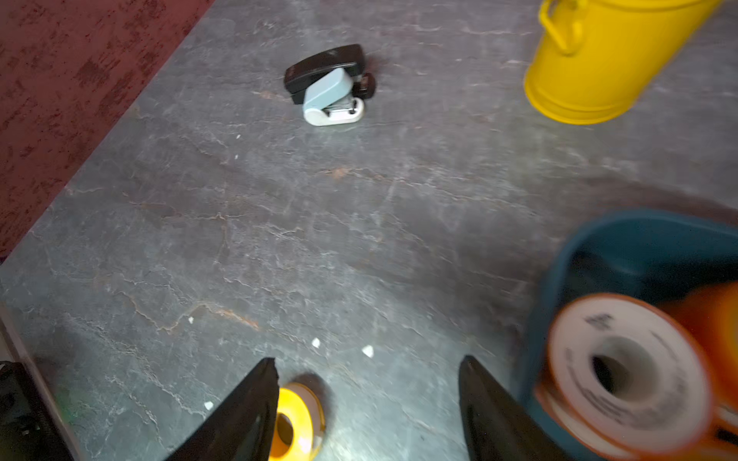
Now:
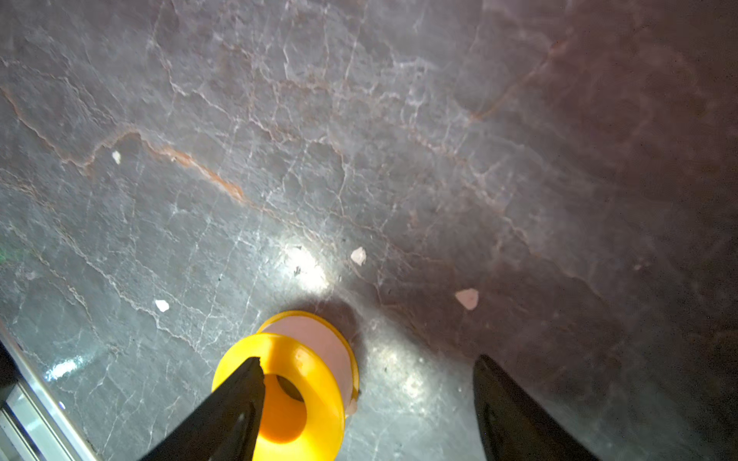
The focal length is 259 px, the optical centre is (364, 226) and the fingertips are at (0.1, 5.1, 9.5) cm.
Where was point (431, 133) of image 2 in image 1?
[340, 278]
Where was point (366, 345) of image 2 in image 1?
[325, 393]
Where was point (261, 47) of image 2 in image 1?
[266, 256]
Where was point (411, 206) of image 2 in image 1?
[336, 312]
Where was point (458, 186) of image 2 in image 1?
[354, 298]
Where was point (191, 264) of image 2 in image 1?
[228, 372]
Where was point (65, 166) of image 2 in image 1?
[159, 331]
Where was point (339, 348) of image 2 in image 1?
[310, 398]
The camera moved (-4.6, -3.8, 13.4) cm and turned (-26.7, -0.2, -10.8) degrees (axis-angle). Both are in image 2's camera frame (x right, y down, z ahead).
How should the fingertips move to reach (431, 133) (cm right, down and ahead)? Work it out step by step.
Same point in image 1: (340, 278)
Lens distortion: small
With the camera's turn undone = (340, 278) rotated by (26.7, 0.2, 10.8) degrees = (343, 150)
Parallax in x = 343 − 431 = -88 px
Pixels from centre = 343 − 364 = -21 px
Depth = (focal length × move right − pixels from centre × move ahead) ÷ parallax = (259 × (-4.6) − (-21) × 13.4) ÷ (-88) = (-1191.4 − (-281.4)) ÷ (-88) = -910 ÷ (-88) = 10.3 cm
Right of the camera ≈ 2.7 cm
Down from the camera ≈ -3.4 cm
Offset = (right, down, depth) − fingertips = (2.7, -3.4, 10.3) − (0.1, 5.1, 9.5) = (2.6, -8.5, 0.8) cm
Would closing now pinch that exact spot? no
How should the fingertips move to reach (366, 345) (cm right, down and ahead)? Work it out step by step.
Same point in image 1: (325, 393)
Lens distortion: small, but non-square pixels can throw off triangulation
Depth by eye ≈ 11.8 cm
Right of the camera ≈ 0.1 cm
Down from the camera ≈ 5.1 cm
Offset = (right, down, depth) − fingertips = (0.1, 5.1, 11.8) − (0.1, 5.1, 9.5) = (0.0, 0.0, 2.3) cm
Would closing now pinch that exact spot? no
